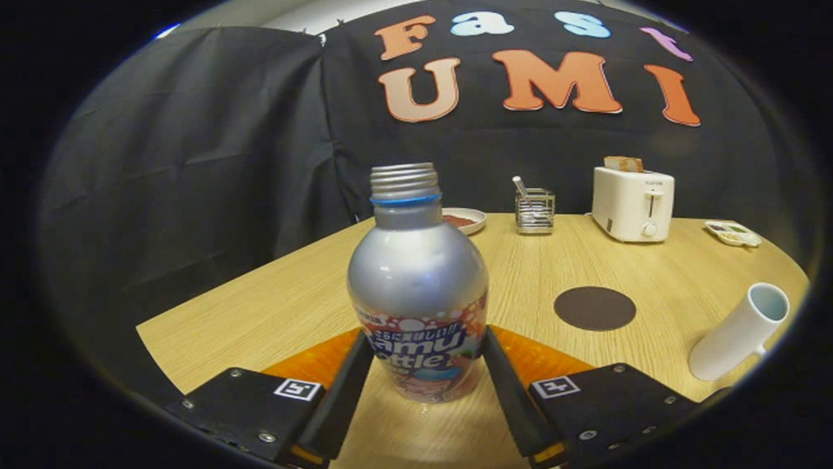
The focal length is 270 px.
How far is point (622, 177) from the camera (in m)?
0.374
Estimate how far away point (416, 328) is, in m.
0.107
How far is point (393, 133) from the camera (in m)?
0.989
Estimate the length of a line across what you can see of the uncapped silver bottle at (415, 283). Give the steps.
Actual size: about 6.2 cm
Endpoints: (348, 283), (488, 283)
Size in the image = 488 - 348 = 140 px
